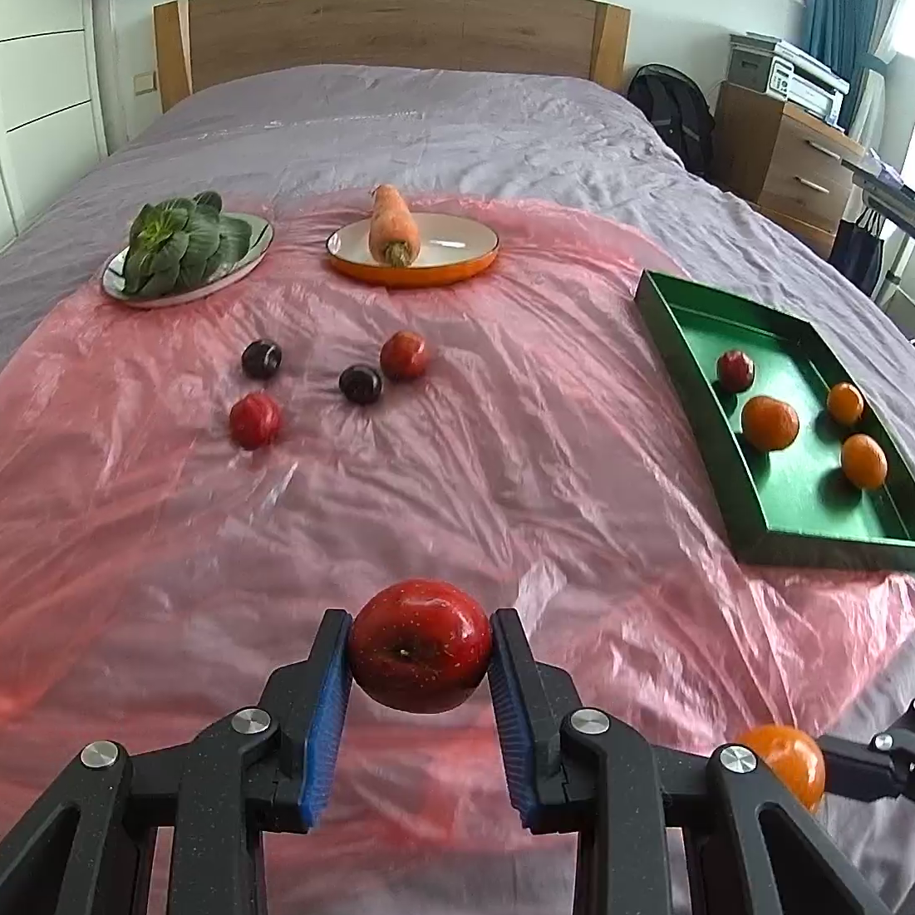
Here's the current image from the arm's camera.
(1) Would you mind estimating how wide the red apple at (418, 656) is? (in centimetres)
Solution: about 3.0 centimetres
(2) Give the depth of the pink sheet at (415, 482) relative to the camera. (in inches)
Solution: about 11.0 inches
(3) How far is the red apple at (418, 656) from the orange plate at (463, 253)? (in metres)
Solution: about 0.461 metres
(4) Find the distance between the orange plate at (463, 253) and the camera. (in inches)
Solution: about 18.4 inches
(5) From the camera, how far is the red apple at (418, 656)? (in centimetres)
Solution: about 9.9 centimetres
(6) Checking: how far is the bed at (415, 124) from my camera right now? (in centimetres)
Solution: about 88.4 centimetres
